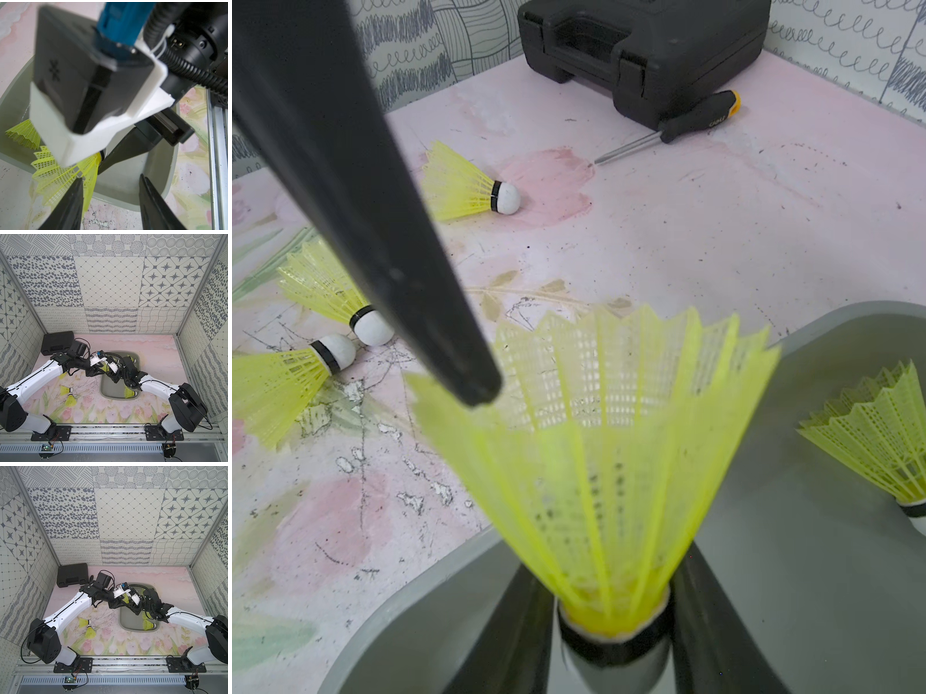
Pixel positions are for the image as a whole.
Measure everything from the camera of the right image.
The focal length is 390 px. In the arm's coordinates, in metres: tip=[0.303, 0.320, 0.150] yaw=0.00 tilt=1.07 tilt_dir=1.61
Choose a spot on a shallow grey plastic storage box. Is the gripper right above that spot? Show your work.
Shallow grey plastic storage box: pixel (838, 570)
Where the gripper would land: (621, 597)
Offset right in the image ≈ 0.112 m
Offset up in the image ≈ 0.012 m
Image right, in the arm's axes = (cos(yaw), sin(yaw)) = (cos(0.00), sin(0.00)) = (1.000, 0.000)
Image up, in the arm's axes = (-sin(yaw), cos(yaw)) = (0.000, 1.000)
Move = offset right × image right + offset up × image up = 0.112 × (1.000, 0.000) + 0.012 × (0.000, 1.000) = (0.112, 0.012) m
Target = tip + move = (0.303, 0.320) + (0.112, 0.012) = (0.415, 0.332) m
Distance to move = √(0.112² + 0.012²) = 0.113 m
Lined up (within 0.02 m)? 0.113 ≥ 0.02, so no
